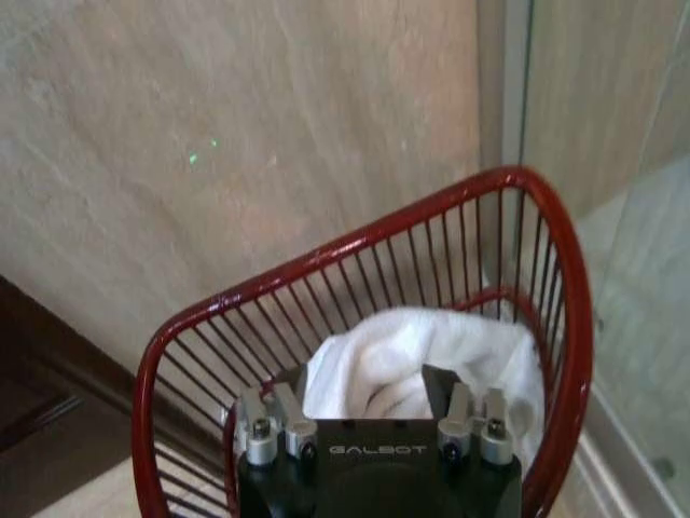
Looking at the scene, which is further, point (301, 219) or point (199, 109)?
point (301, 219)

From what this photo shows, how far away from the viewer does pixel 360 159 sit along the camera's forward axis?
0.375 meters

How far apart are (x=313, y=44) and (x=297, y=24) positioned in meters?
0.019

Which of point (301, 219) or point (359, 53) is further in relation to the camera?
point (301, 219)

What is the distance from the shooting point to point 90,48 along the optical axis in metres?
0.273

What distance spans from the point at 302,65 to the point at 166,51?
0.361 ft

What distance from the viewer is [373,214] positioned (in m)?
0.414

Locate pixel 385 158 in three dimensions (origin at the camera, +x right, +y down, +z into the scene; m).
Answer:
(0.042, -0.087, 0.381)

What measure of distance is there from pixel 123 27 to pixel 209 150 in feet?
0.311

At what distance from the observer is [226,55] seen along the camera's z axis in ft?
0.969

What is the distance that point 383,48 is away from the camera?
12.61 inches

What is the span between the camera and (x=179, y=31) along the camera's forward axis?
0.915ft

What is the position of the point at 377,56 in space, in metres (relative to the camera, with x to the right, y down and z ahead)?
(0.029, -0.144, 0.324)

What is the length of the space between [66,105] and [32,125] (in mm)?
32

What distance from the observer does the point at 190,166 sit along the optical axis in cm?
34.0

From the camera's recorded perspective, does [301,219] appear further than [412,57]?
Yes

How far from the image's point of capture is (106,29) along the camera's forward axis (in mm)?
269
